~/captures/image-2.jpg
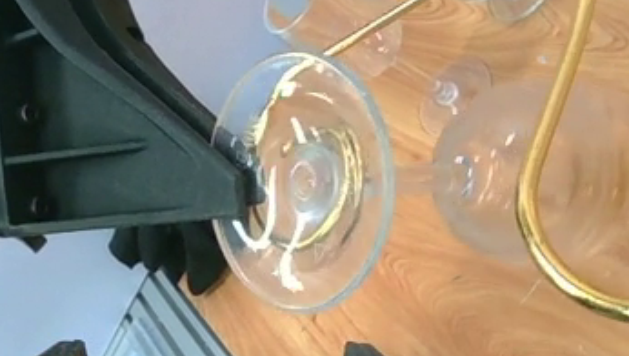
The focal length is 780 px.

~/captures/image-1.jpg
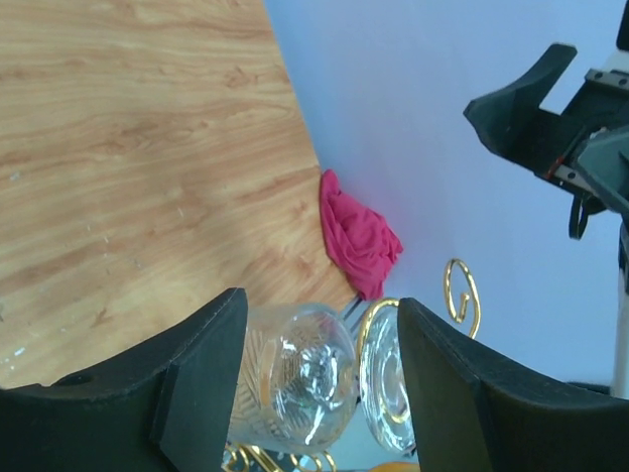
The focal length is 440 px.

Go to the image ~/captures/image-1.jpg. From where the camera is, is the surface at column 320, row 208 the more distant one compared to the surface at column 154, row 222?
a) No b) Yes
b
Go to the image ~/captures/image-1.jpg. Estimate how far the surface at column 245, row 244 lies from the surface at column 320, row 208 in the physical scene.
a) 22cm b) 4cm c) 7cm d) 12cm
a
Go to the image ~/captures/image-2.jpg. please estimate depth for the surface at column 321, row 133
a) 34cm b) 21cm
b
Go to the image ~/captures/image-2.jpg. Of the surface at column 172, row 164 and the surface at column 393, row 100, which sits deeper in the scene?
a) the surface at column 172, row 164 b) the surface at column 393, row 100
b
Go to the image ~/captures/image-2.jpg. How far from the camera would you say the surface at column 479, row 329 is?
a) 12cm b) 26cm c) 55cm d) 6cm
c
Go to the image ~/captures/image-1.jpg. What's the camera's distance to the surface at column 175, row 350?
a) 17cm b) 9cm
b
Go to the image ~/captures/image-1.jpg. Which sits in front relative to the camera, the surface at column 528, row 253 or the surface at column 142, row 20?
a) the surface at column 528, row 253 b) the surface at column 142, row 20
b
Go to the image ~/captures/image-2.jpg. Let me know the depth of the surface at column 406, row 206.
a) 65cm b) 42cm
a
